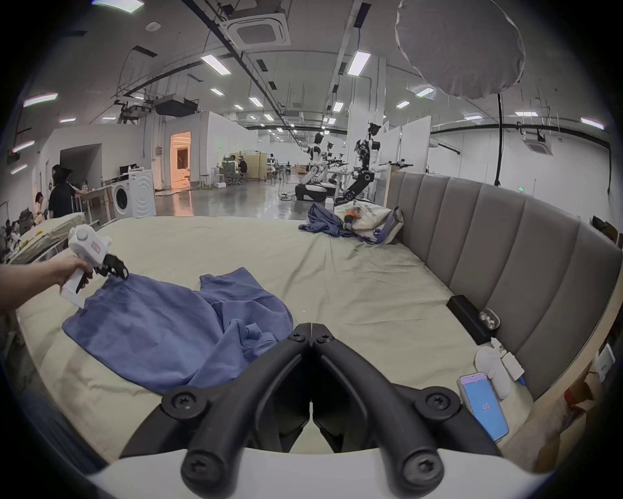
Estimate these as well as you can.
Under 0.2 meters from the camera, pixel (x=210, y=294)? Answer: No
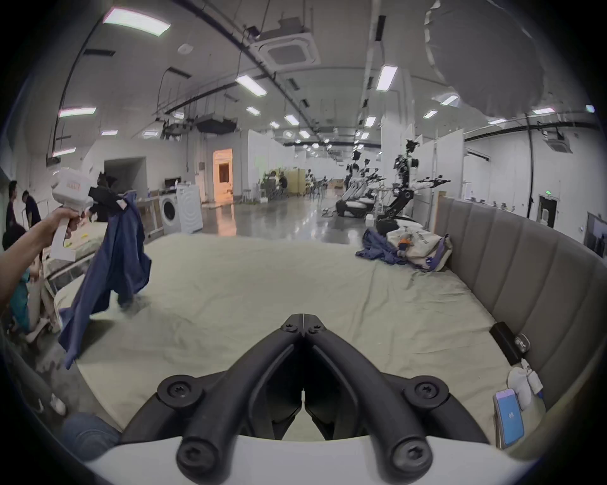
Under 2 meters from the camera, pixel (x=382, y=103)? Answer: No
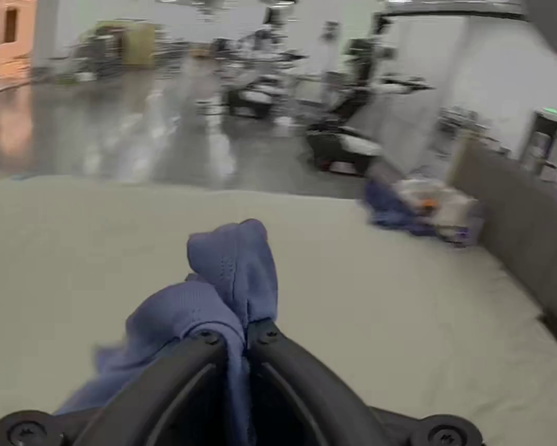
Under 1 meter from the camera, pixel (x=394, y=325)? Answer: Yes
